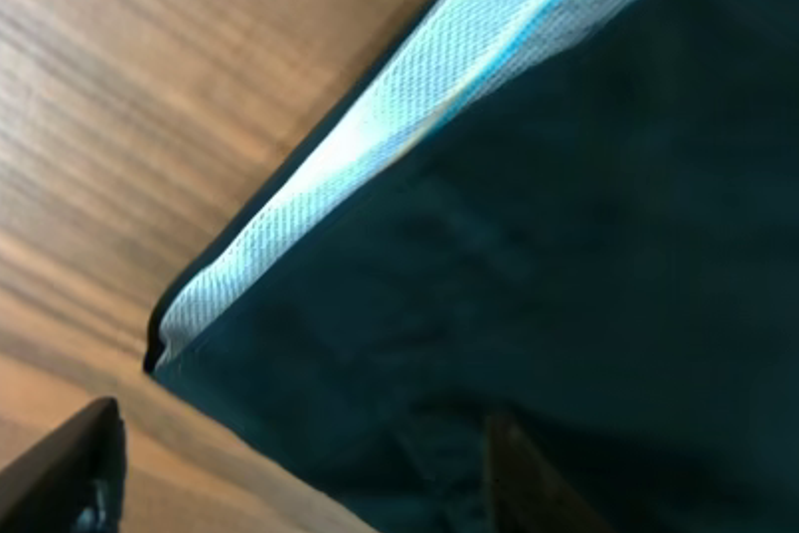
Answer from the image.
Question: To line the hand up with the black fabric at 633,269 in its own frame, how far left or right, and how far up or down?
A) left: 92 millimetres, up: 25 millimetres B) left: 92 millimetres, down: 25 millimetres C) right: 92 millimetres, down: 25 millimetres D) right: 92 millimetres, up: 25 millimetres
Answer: C)

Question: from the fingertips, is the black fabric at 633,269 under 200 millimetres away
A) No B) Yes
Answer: B)

